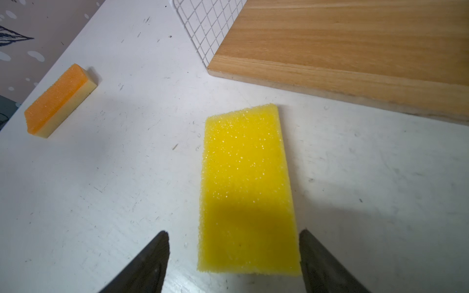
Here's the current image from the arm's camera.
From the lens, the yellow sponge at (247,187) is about 115 mm away.
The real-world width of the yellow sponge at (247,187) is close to 65 mm.
